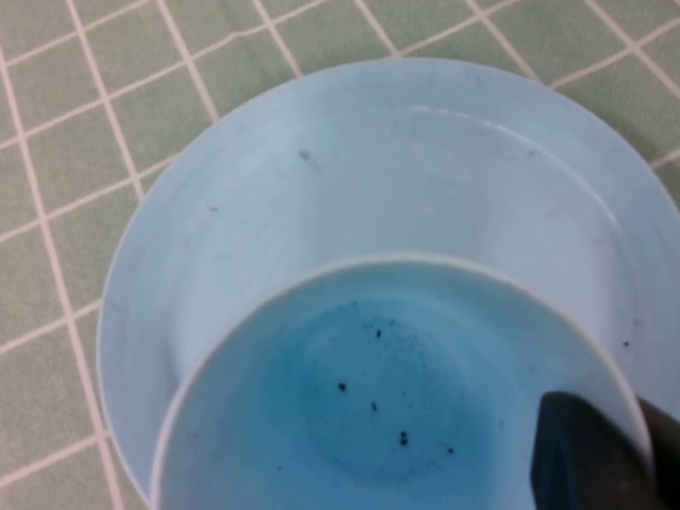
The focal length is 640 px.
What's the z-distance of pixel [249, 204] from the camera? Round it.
approx. 10 inches
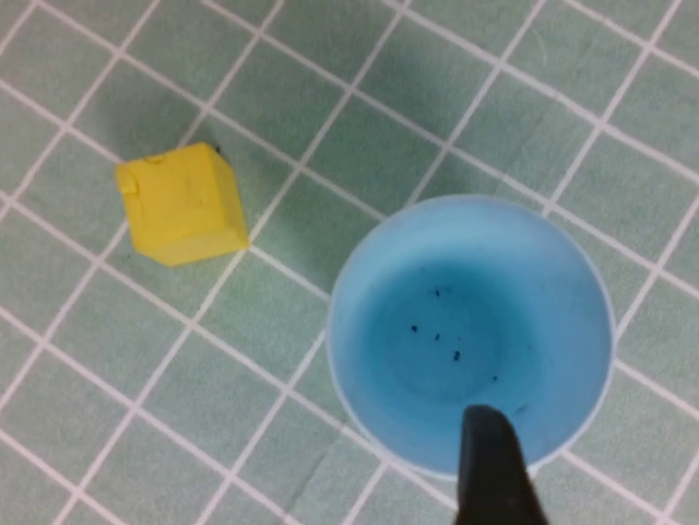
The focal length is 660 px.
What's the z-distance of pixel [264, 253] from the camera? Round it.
approx. 11 inches
